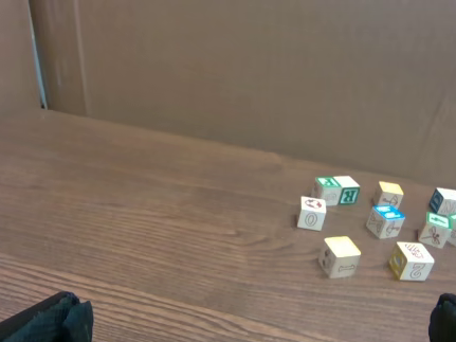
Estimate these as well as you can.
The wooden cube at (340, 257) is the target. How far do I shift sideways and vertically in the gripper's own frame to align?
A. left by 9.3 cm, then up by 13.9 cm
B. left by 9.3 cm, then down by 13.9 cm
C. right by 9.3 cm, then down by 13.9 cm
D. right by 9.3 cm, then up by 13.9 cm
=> C.
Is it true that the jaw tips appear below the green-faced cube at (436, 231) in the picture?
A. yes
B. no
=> A.
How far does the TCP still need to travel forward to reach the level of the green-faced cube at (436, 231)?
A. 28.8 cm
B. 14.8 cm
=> A.
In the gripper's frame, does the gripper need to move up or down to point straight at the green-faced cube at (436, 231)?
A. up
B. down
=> B.
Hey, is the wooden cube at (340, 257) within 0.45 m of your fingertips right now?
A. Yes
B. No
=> A.
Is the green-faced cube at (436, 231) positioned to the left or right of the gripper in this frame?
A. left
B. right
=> B.
